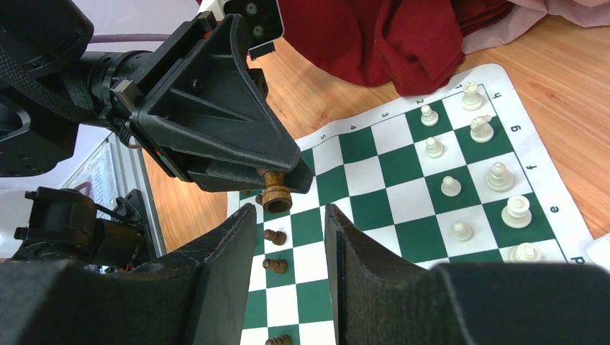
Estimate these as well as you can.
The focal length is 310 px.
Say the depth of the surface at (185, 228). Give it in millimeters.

About 432 mm

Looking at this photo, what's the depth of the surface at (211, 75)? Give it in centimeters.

About 17.9 cm

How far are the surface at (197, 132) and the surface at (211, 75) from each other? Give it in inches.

About 1.8 in

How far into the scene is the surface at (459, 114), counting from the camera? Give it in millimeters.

About 290 mm

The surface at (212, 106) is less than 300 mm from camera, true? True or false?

True

